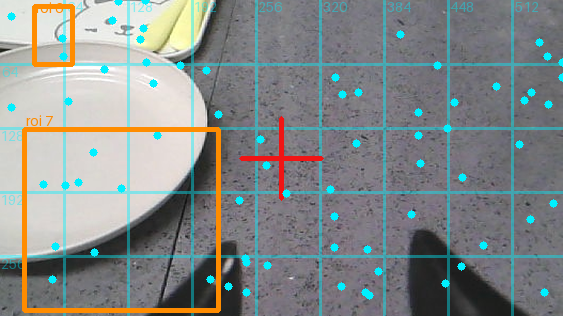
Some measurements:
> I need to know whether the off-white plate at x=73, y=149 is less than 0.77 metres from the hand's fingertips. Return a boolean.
true
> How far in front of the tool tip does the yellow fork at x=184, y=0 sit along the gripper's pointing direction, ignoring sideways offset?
Approximately 0.419 metres.
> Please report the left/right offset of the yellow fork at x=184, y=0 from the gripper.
About 0.137 metres to the left, I think.
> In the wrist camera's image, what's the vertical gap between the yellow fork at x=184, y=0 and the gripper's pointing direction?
Go 0.011 metres up.
